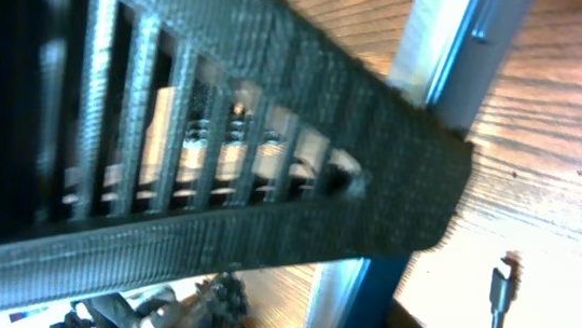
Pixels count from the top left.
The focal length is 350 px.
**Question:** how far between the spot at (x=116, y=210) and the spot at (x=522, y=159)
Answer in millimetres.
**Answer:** From the spot at (x=116, y=210) to the spot at (x=522, y=159) it is 180mm.

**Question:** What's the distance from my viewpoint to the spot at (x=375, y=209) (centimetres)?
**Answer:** From the lens, the spot at (x=375, y=209) is about 4.4cm away.

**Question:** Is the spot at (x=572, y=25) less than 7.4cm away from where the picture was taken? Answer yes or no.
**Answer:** No.

